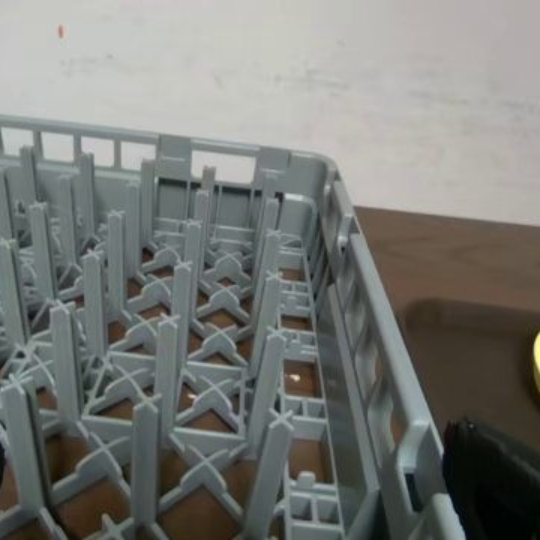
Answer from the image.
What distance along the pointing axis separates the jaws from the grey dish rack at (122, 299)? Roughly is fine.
about 10 in
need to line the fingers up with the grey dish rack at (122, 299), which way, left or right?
left
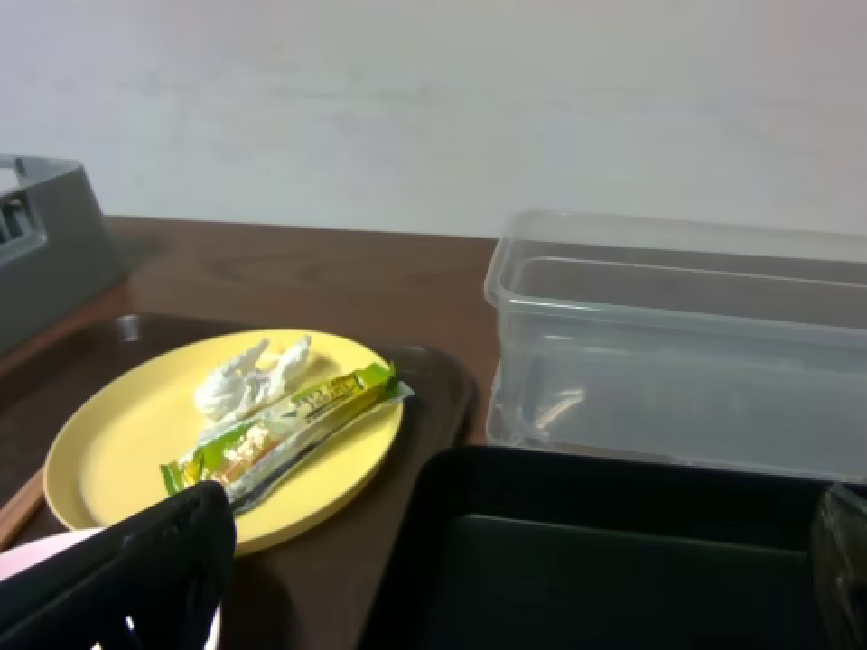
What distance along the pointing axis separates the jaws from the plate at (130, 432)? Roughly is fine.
about 8 in
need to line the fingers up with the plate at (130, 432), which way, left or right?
left
